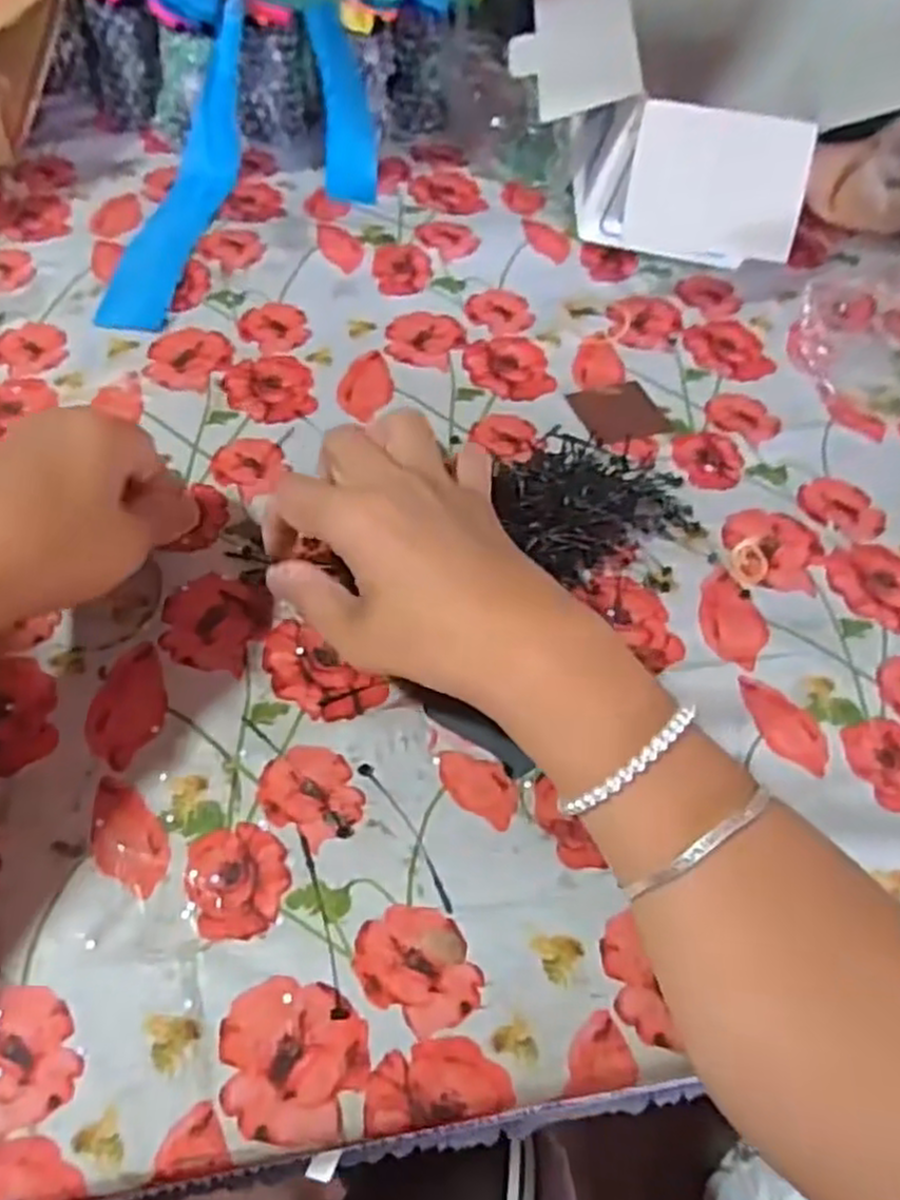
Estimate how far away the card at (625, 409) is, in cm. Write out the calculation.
Edges: (566, 398), (671, 428)
Actual size: about 5.9 cm
Size in the image = sqrt((671 - 566)^2 + (428 - 398)^2) = 109 px
Focal length: about 770 px
Distance = focal length * actual size / size in the image = 770 * 5.9 / 109 = 41.7 cm
